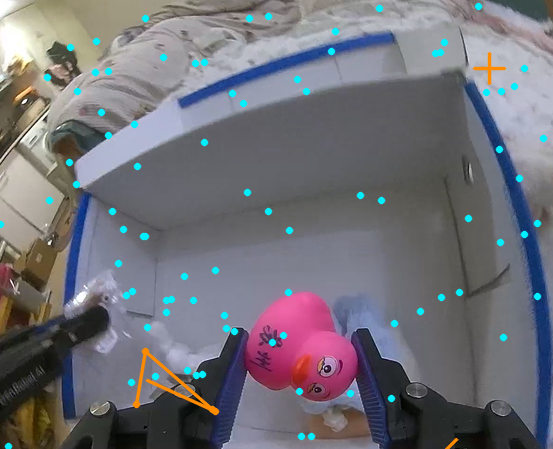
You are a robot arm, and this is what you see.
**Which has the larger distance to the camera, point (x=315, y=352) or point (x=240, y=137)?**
Point (x=240, y=137).

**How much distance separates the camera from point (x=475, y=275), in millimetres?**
Approximately 171 millimeters.

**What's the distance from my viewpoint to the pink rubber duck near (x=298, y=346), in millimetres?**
Approximately 94 millimeters.

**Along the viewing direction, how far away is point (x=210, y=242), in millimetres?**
Approximately 301 millimeters.

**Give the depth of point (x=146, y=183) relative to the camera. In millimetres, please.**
Approximately 244 millimeters.

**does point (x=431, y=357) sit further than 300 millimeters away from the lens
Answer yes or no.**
No.

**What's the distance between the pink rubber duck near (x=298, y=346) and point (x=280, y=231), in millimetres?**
Approximately 180 millimeters.

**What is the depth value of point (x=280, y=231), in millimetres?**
Approximately 271 millimeters.

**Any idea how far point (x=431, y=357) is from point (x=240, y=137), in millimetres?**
Approximately 214 millimeters.

